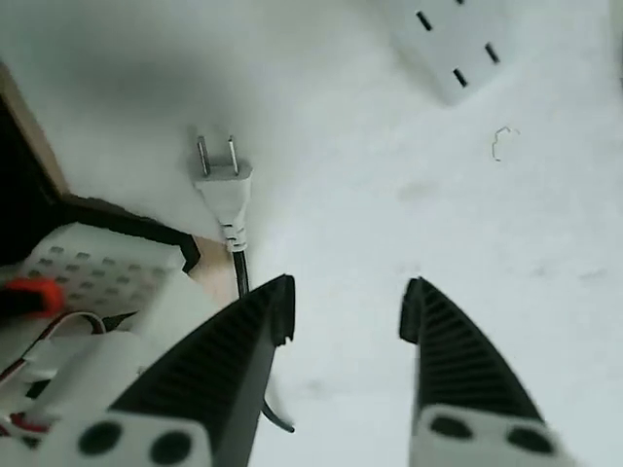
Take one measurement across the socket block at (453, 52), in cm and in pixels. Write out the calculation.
Actual size ≈ 4.6 cm
Endpoints: (396, 52), (511, 52)
Apparent size = 511 - 396 = 115 px
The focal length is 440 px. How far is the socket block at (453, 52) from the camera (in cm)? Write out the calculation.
Depth = focal length × actual size / apparent size = 440 × 4.6 / 115 = 17.6 cm
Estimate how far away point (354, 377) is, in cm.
24.4
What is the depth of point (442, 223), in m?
0.205
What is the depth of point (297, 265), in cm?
21.0
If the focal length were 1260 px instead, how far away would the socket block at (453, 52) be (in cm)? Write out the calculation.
Depth = focal length × actual size / apparent size = 1260 × 4.6 / 115 = 50.4 cm
